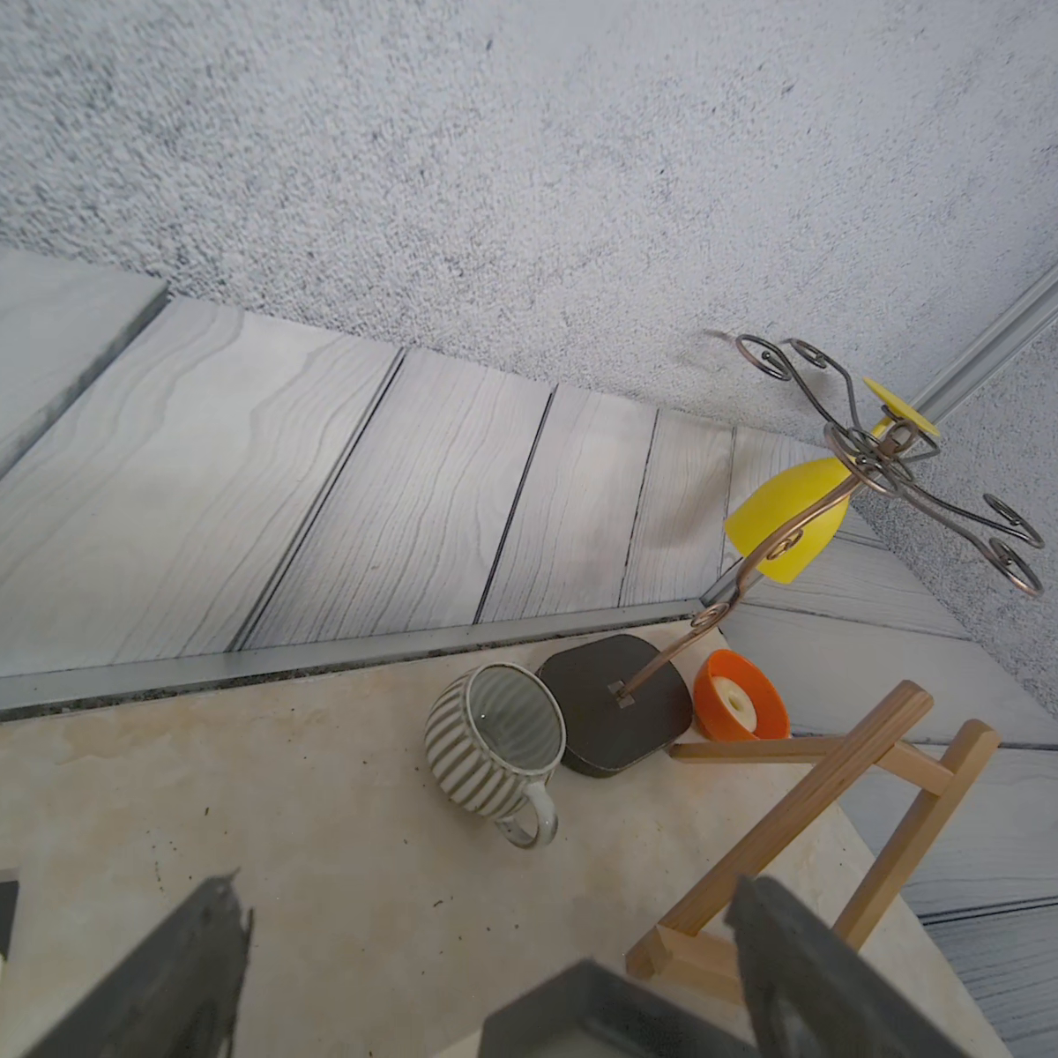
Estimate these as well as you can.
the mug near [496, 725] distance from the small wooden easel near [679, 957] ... 18.3 cm.
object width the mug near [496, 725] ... 9.6 cm.
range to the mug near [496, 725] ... 43.9 cm.
